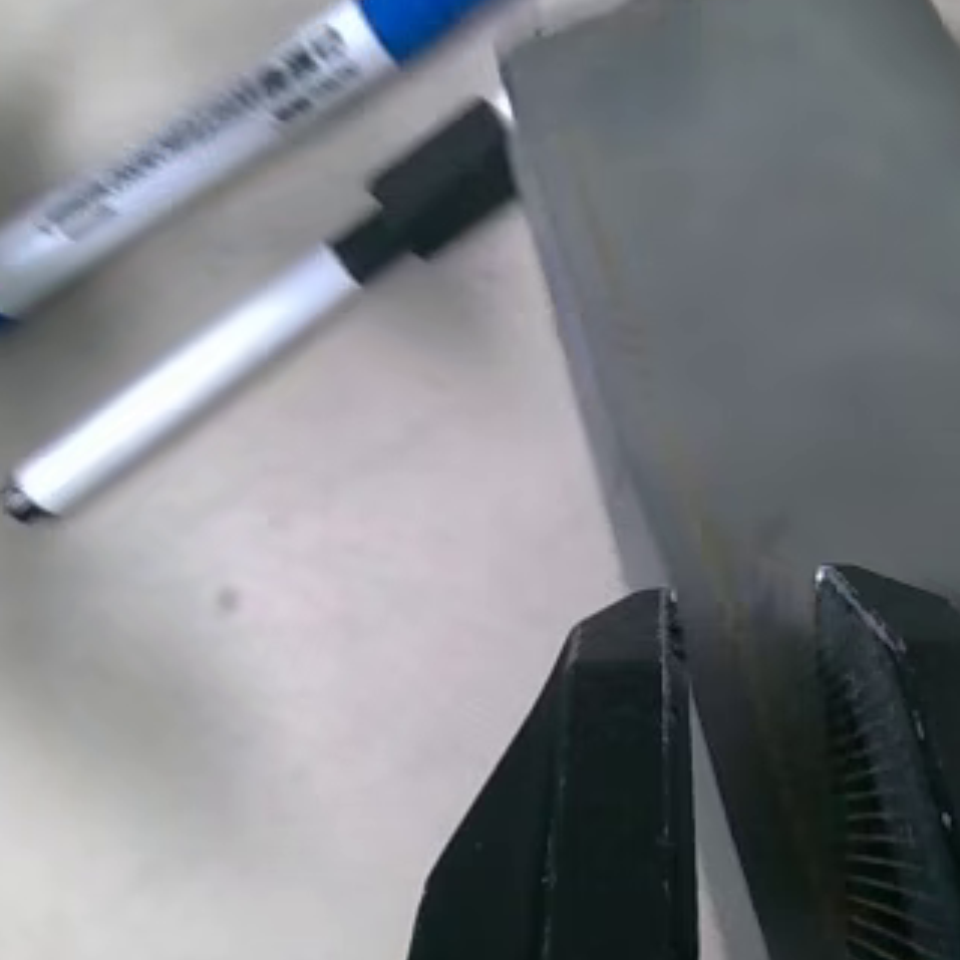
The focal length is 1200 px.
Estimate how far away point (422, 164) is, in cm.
18.8
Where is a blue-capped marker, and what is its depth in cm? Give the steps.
Pixel: (401, 13)
Endpoints: (219, 91), (261, 154)
Span in pixels = sqrt((261 - 219)^2 + (154 - 91)^2) = 76 px
Physical span: about 1.4 cm
Distance = focal length * physical span / span in pixels = 1200 * 1.4 / 76 = 22.1 cm
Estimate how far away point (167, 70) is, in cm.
24.2
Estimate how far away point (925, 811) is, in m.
0.068
